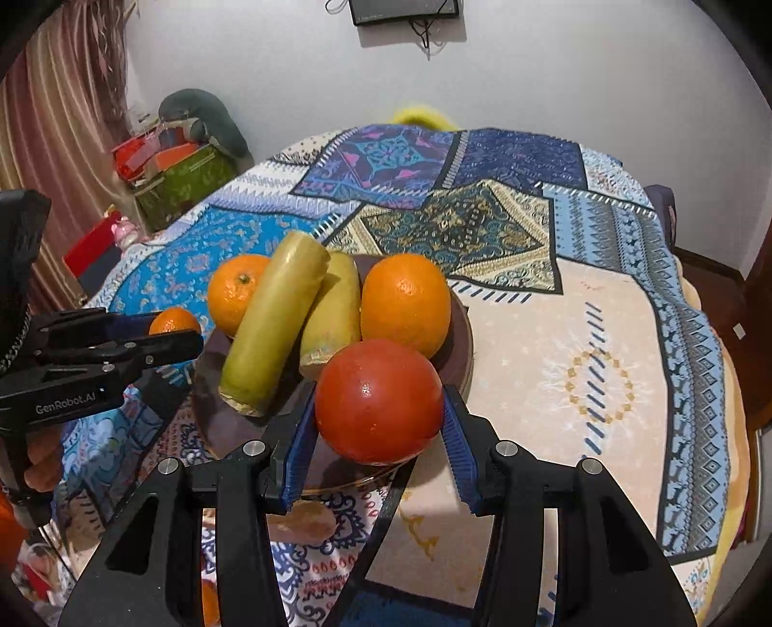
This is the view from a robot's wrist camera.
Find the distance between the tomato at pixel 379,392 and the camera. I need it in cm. 9.3 centimetres
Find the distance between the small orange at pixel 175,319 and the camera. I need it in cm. 15.2 centimetres
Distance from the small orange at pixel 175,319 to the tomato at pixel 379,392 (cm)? 13.8 centimetres
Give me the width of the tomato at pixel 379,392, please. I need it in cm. 4.5 centimetres
